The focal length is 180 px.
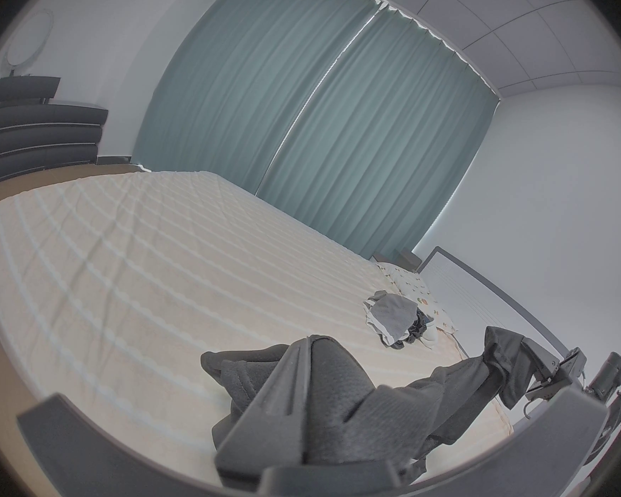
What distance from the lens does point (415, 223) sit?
1.776 m

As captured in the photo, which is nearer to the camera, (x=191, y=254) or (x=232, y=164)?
(x=191, y=254)

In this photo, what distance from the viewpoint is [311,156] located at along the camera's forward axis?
1.556m

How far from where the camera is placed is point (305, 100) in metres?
1.361

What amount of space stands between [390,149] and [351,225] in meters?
0.821

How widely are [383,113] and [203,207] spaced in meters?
1.687

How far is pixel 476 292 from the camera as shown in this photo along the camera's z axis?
952 millimetres

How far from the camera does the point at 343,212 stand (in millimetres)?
1740

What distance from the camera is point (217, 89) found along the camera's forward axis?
1.293 metres

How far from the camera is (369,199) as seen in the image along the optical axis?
1.692 m

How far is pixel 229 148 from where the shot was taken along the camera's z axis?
1520 millimetres

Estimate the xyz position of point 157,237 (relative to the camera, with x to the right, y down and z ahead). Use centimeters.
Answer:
(-42.1, -2.9, 41.5)

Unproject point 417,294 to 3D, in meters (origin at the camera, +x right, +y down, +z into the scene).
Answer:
(0.699, 0.302, 1.082)

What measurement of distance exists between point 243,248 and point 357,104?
1.625 m

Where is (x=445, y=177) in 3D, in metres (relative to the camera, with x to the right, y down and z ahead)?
(1.406, -0.741, 1.581)

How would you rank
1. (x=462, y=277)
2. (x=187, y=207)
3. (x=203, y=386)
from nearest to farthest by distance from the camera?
(x=203, y=386), (x=187, y=207), (x=462, y=277)

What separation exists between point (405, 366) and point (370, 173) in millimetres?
1563

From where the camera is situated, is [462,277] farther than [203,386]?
Yes

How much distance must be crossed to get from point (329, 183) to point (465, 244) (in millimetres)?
1306

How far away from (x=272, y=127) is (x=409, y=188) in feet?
4.681

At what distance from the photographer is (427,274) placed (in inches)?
57.44

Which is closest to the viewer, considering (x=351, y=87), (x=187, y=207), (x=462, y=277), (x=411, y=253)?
(x=187, y=207)

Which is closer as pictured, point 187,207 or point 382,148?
point 187,207
